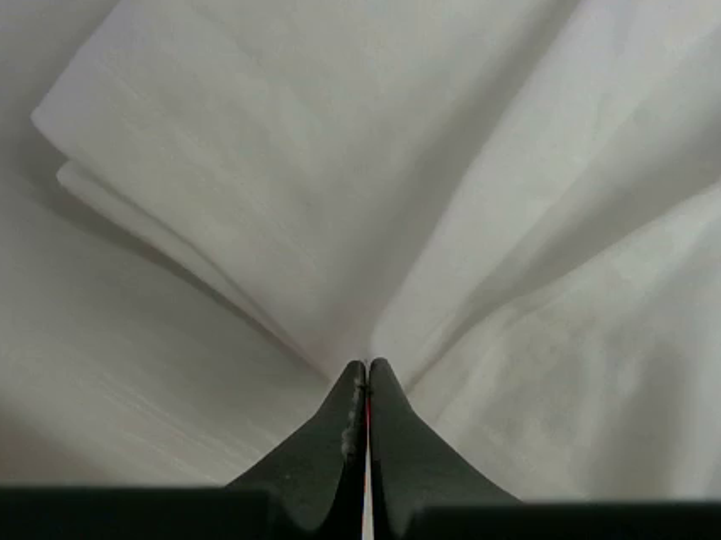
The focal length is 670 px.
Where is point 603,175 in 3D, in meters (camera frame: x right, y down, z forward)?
(0.062, -0.024, 0.169)

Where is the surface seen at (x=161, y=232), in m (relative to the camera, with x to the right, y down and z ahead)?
(-0.050, -0.009, 0.169)

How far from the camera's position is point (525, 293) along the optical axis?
0.591 feet

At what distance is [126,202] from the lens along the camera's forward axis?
0.167m

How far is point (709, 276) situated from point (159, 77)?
0.153 meters

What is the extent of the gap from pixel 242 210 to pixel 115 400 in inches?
2.67

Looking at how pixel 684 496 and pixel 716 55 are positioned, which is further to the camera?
pixel 684 496

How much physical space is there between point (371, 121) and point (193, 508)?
13.5 cm

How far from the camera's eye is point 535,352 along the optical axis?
18.5 centimetres

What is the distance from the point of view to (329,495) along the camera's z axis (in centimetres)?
7.7

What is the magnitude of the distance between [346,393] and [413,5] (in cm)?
9.0

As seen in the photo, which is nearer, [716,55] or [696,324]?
[716,55]

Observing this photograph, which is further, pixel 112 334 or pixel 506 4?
pixel 112 334

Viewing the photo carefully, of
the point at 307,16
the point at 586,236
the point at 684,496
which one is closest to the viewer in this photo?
the point at 307,16

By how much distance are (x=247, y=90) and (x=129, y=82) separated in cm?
2.8

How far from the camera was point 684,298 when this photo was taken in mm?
183

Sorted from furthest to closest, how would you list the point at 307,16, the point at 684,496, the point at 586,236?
the point at 684,496
the point at 586,236
the point at 307,16

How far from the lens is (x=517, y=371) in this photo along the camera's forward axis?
0.186 m

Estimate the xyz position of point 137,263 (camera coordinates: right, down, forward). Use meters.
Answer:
(-0.058, -0.002, 0.174)

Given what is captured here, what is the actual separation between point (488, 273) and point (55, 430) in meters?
0.129

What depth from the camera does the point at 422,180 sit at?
0.165m

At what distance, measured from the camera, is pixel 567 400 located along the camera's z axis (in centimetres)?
18.9

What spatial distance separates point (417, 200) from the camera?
167 mm
